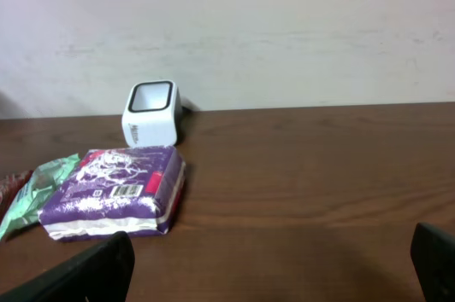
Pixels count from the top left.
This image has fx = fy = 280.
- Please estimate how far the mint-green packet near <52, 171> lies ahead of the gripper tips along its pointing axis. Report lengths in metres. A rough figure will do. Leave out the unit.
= 0.25
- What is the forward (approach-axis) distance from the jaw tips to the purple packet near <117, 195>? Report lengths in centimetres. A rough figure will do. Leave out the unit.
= 18
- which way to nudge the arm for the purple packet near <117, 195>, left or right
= left
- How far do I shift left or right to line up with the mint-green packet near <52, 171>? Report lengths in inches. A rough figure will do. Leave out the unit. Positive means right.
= -11
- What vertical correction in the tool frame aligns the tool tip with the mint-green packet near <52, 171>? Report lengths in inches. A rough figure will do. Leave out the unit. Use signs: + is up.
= -4
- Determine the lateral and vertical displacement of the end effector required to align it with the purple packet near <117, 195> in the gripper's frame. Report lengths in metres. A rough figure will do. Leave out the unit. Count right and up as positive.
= -0.16, -0.09
